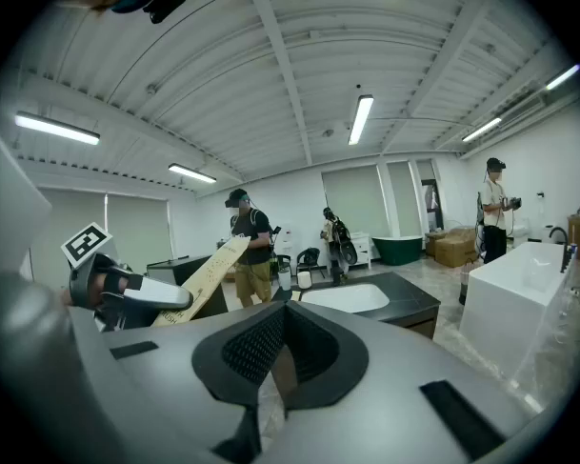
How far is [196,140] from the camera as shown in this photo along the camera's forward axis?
6.262ft

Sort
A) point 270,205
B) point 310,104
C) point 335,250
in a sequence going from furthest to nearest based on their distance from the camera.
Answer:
point 270,205, point 335,250, point 310,104

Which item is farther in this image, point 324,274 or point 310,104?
point 324,274

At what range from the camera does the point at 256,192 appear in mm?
3799

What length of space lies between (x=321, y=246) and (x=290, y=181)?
185.1 centimetres

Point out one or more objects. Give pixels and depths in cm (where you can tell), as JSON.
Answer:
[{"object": "counter", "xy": [407, 304], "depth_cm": 48.0}, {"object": "pack", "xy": [205, 272]}]

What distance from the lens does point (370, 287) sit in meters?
0.753

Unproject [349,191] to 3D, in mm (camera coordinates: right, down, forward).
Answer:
(1525, -1056, 3480)

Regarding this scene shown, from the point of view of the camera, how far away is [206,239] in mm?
4089

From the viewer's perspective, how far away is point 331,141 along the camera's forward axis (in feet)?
8.834

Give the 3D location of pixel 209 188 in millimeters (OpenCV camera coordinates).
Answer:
(-2511, -1354, 4011)

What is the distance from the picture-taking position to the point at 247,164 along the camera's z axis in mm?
3202

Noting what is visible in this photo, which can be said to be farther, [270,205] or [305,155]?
[270,205]

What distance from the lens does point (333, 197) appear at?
354.2 centimetres

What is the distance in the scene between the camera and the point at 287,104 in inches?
62.65

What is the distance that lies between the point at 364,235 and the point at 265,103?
3013 mm

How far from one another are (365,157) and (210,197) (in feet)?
15.177

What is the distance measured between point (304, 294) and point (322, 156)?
341.1 centimetres
